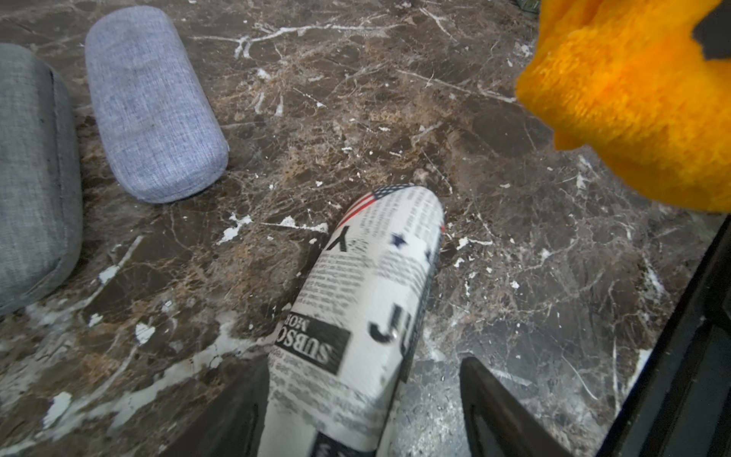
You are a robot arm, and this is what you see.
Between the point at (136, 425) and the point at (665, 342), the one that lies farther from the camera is the point at (665, 342).
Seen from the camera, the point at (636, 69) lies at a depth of 9.2 cm.
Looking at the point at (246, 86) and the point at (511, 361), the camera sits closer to the point at (511, 361).
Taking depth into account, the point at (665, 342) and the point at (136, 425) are 32.5 cm apart.
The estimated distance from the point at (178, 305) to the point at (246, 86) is 17.2 cm.
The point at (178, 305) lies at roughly 14.1 cm from the camera.
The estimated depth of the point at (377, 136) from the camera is 21.9 cm.
